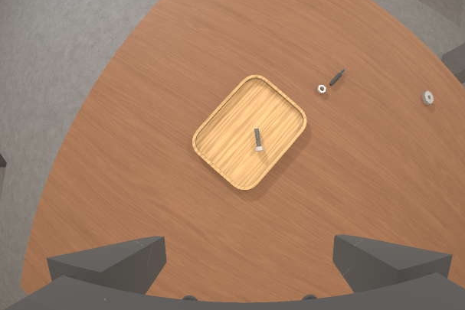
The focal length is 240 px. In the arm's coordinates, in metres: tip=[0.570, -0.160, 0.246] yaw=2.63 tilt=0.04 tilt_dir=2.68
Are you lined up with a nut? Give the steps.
Nut: at (320, 91)
Going straight down, the gripper lands at: (243, 196)
Offset right in the image ≈ 0.130 m
Offset up in the image ≈ 0.173 m
Image right, in the arm's axes = (cos(yaw), sin(yaw)) = (cos(2.63), sin(2.63)) = (-0.872, 0.490)
Image up, in the arm's axes = (-sin(yaw), cos(yaw)) = (-0.490, -0.872)
Move = offset right · image right + offset up · image up = 0.130 · (-0.872, 0.490) + 0.173 · (-0.490, -0.872) = (-0.198, -0.087) m
Target = tip + move = (0.570, -0.160) + (-0.198, -0.087) = (0.372, -0.247) m
Length of the move = √((-0.198)² + (-0.087)²) = 0.216 m
Lined up (within 0.02 m)? 0.216 ≥ 0.02, so no
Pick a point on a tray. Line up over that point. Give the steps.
Tray: at (237, 132)
Going straight down, the gripper lands at: (243, 196)
Offset right in the image ≈ -0.009 m
Offset up in the image ≈ 0.103 m
Image right, in the arm's axes = (cos(yaw), sin(yaw)) = (cos(2.63), sin(2.63)) = (-0.872, 0.490)
Image up, in the arm's axes = (-sin(yaw), cos(yaw)) = (-0.490, -0.872)
Move = offset right · image right + offset up · image up = -0.009 · (-0.872, 0.490) + 0.103 · (-0.490, -0.872) = (-0.043, -0.094) m
Target = tip + move = (0.570, -0.160) + (-0.043, -0.094) = (0.527, -0.254) m
Length of the move = √((-0.043)² + (-0.094)²) = 0.103 m
Lined up to begin with (within 0.02 m)? 0.103 ≥ 0.02, so no
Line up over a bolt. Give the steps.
Bolt: at (258, 140)
Going straight down, the gripper lands at: (243, 196)
Offset right in the image ≈ 0.024 m
Offset up in the image ≈ 0.088 m
Image right, in the arm's axes = (cos(yaw), sin(yaw)) = (cos(2.63), sin(2.63)) = (-0.872, 0.490)
Image up, in the arm's axes = (-sin(yaw), cos(yaw)) = (-0.490, -0.872)
Move = offset right · image right + offset up · image up = 0.024 · (-0.872, 0.490) + 0.088 · (-0.490, -0.872) = (-0.064, -0.065) m
Target = tip + move = (0.570, -0.160) + (-0.064, -0.065) = (0.506, -0.225) m
Length of the move = √((-0.064)² + (-0.065)²) = 0.091 m
Lined up to begin with (within 0.02 m)? 0.091 ≥ 0.02, so no
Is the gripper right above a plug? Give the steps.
Plug: at (336, 77)
Going straight down, the gripper lands at: (243, 196)
Offset right in the image ≈ 0.163 m
Offset up in the image ≈ 0.200 m
Image right, in the arm's axes = (cos(yaw), sin(yaw)) = (cos(2.63), sin(2.63)) = (-0.872, 0.490)
Image up, in the arm's axes = (-sin(yaw), cos(yaw)) = (-0.490, -0.872)
Move = offset right · image right + offset up · image up = 0.163 · (-0.872, 0.490) + 0.200 · (-0.490, -0.872) = (-0.240, -0.095) m
Target = tip + move = (0.570, -0.160) + (-0.240, -0.095) = (0.330, -0.255) m
Length of the move = √((-0.240)² + (-0.095)²) = 0.258 m
Lined up (within 0.02 m)? 0.258 ≥ 0.02, so no
